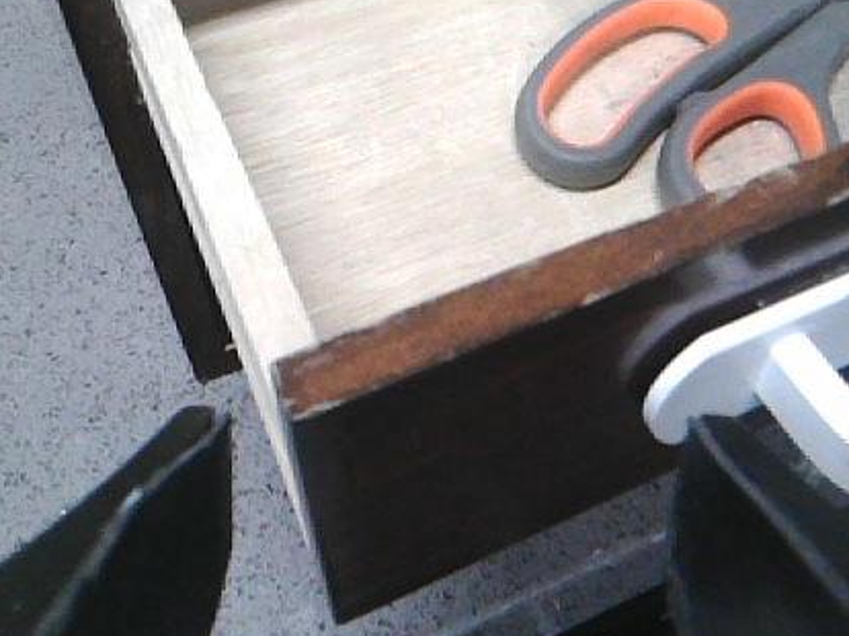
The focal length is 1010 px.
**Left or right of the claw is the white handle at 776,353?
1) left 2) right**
2) right

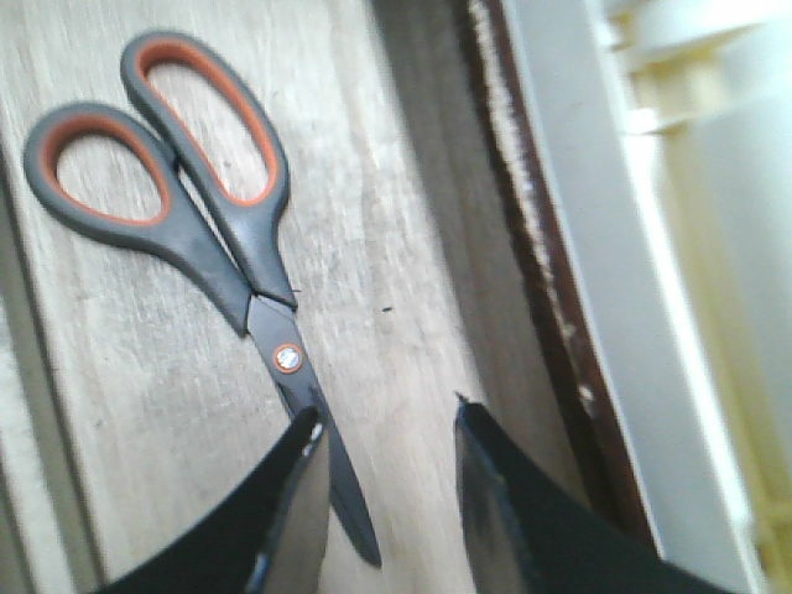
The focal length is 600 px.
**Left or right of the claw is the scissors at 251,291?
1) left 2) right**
1) left

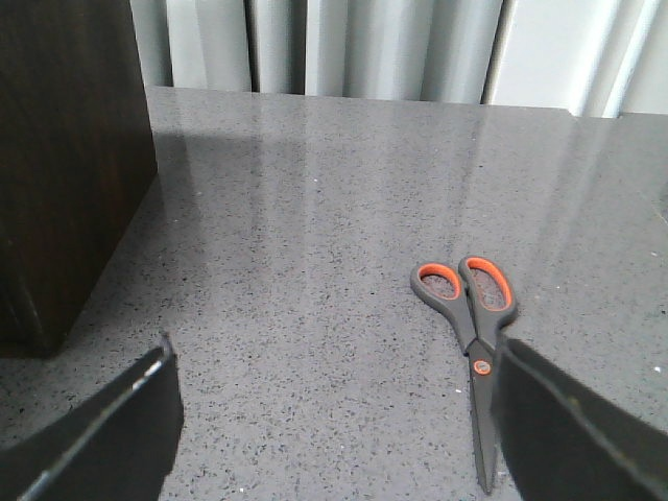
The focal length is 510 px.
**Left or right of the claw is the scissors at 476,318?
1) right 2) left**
1) right

